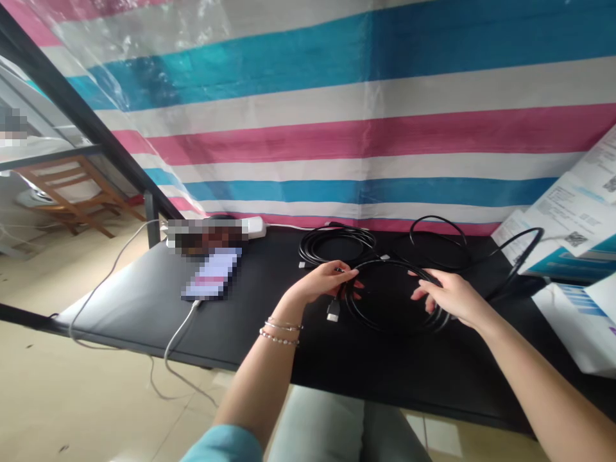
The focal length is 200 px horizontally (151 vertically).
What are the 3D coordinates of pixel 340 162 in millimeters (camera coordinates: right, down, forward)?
(62, -172, 377)

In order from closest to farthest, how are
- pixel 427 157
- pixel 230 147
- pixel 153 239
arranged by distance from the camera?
1. pixel 427 157
2. pixel 230 147
3. pixel 153 239

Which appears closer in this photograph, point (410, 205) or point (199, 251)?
point (410, 205)

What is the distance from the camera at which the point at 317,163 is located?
15.22 inches

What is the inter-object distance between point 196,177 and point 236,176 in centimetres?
10.7

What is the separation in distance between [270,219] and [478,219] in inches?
19.63

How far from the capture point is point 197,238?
1.577 feet

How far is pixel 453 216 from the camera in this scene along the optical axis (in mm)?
431

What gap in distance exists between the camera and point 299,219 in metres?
0.538

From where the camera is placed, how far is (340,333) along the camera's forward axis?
1.004 feet

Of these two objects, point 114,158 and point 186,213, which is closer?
point 114,158

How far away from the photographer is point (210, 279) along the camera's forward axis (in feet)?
1.375

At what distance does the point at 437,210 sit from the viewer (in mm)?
429

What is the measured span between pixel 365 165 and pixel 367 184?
53 millimetres

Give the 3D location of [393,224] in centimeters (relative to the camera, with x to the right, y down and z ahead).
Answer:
(21.0, -2.3, 48.3)

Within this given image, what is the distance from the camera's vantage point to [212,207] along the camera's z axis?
23.49 inches

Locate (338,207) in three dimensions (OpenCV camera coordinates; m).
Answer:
(0.073, -0.073, 0.472)

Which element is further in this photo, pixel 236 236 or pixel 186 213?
pixel 186 213

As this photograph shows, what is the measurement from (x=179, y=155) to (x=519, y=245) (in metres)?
0.713

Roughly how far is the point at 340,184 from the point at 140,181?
1.637ft

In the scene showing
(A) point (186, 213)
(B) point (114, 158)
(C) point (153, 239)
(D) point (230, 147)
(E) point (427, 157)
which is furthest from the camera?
(A) point (186, 213)

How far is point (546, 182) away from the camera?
1.085 ft

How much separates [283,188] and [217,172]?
15.2 centimetres
